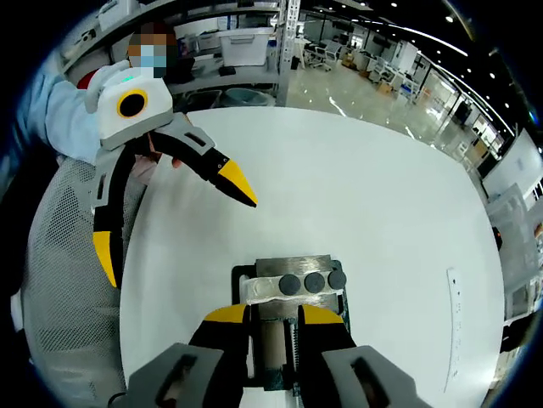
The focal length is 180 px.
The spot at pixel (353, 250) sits 23.2 cm from the camera.
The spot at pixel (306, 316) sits 8.5 cm from the camera.
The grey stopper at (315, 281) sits 14.6 cm from the camera.
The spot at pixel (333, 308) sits 15.4 cm from the camera.
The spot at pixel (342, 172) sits 30.3 cm from the camera.
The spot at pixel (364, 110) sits 216.0 cm from the camera.
